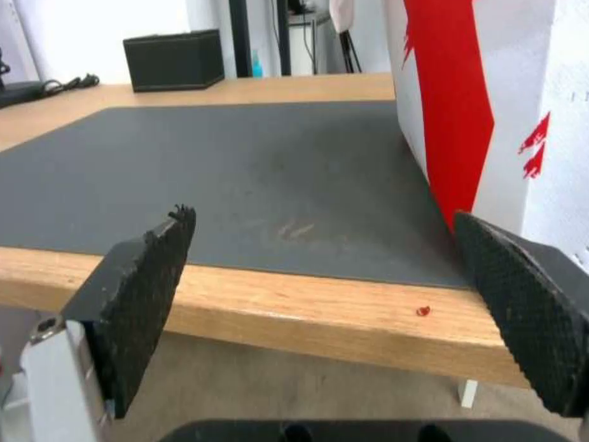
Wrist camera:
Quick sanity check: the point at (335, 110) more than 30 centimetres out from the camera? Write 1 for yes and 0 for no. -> 1
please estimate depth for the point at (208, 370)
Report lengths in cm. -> Approximately 120.4 centimetres
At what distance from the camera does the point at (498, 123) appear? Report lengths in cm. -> Approximately 17.0 centimetres
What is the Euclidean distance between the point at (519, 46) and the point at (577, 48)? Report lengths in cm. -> Approximately 2.3 centimetres
